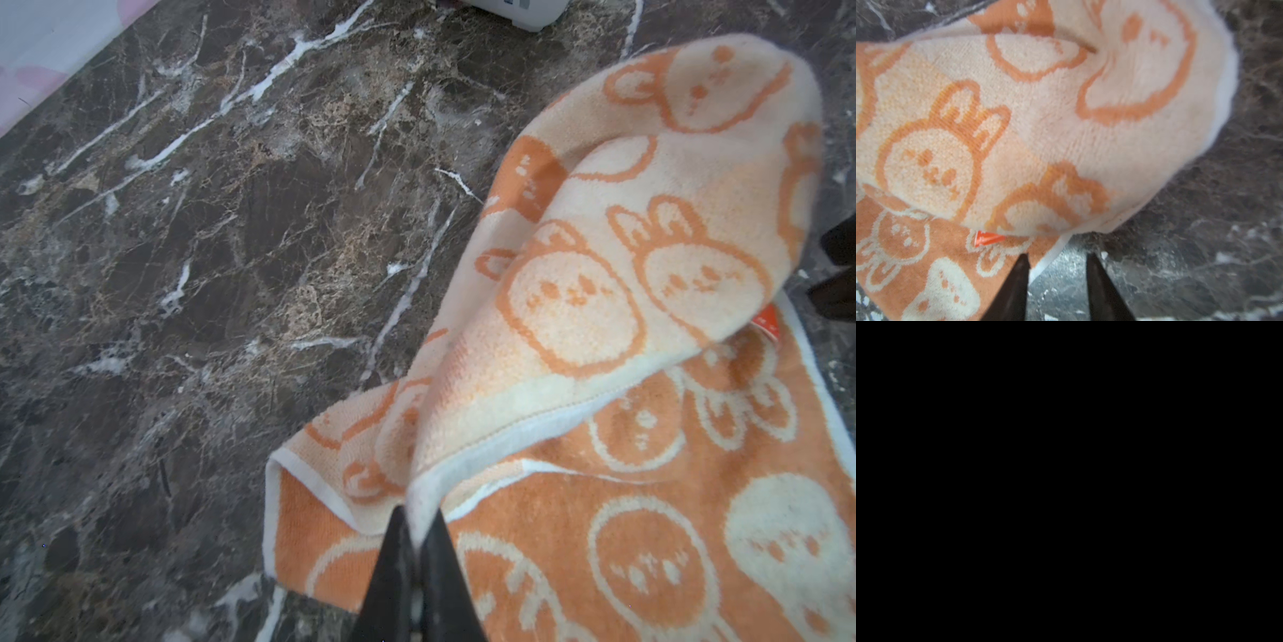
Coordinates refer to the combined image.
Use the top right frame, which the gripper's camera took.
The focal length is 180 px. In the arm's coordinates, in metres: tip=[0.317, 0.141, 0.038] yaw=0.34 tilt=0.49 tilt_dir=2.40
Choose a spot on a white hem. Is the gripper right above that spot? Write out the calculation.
White hem: pixel (1051, 254)
Spot straight below the gripper: (1064, 240)
Gap right in the picture: about -0.009 m
Gap up in the picture: about -0.010 m
Picture right, in the arm's axes = (cos(yaw), sin(yaw)) = (cos(0.34), sin(0.34)) = (0.943, 0.333)
Picture up, in the arm's axes = (-sin(yaw), cos(yaw)) = (-0.333, 0.943)
Move = gap right * picture right + gap up * picture up = -0.009 * (0.943, 0.333) + (-0.010) * (-0.333, 0.943) = (-0.005, -0.012) m
Goal = tip + move = (0.317, 0.141) + (-0.005, -0.012) = (0.312, 0.129) m
Length of the move = sqrt((-0.005)^2 + (-0.012)^2) = 0.013 m
Lined up (within 0.02 m)? 0.013 < 0.02, so yes
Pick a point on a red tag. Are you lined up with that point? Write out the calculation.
Red tag: pixel (987, 238)
Spot straight below the gripper: (1064, 240)
Gap right in the picture: about -0.049 m
Gap up in the picture: about 0.002 m
Picture right, in the arm's axes = (cos(yaw), sin(yaw)) = (cos(0.34), sin(0.34)) = (0.943, 0.333)
Picture up, in the arm's axes = (-sin(yaw), cos(yaw)) = (-0.333, 0.943)
Move = gap right * picture right + gap up * picture up = -0.049 * (0.943, 0.333) + 0.002 * (-0.333, 0.943) = (-0.047, -0.014) m
Goal = tip + move = (0.317, 0.141) + (-0.047, -0.014) = (0.270, 0.127) m
Length of the move = sqrt((-0.047)^2 + (-0.014)^2) = 0.049 m
Lined up (within 0.02 m)? 0.049 >= 0.02, so no
